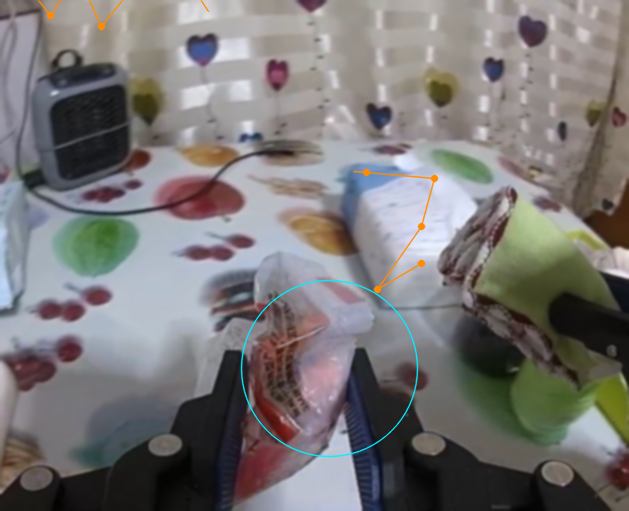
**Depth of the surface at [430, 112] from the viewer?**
737 mm.

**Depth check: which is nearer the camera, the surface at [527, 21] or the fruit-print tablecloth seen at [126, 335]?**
The fruit-print tablecloth seen at [126, 335].

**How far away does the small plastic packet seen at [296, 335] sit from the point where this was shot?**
110 mm.

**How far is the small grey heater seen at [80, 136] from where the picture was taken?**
396 mm.

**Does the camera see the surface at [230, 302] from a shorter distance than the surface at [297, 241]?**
Yes.

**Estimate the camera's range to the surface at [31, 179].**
424 mm.

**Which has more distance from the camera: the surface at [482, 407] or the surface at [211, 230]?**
The surface at [211, 230].

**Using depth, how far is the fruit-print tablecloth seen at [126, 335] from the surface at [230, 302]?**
83 mm.

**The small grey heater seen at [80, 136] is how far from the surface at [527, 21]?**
791 mm.

